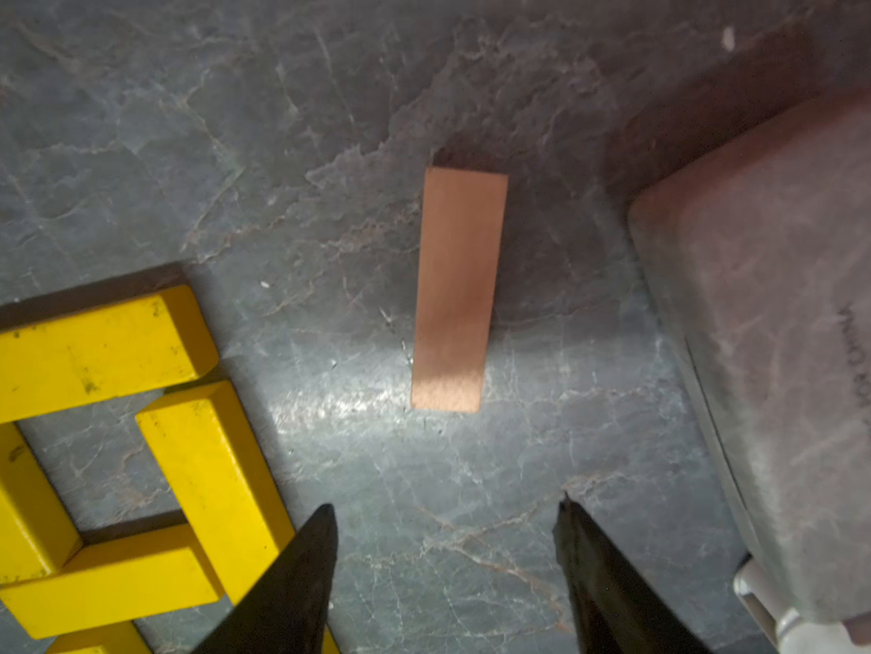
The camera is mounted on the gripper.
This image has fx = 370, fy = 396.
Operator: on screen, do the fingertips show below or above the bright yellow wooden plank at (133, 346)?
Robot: In the image, the fingertips are below the bright yellow wooden plank at (133, 346).
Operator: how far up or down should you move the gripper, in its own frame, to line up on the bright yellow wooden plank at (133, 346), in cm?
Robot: The gripper should go 2.4cm up.
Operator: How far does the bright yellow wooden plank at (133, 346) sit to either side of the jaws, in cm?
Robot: Close to 10.8cm left.
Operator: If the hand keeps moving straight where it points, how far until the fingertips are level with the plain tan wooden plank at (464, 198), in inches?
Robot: 2.1in ahead.
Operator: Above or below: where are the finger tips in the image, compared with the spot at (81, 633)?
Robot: The finger tips appear above the spot at (81, 633) in the image.
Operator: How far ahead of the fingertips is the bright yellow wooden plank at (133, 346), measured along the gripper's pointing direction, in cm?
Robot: Estimated 4.5cm.
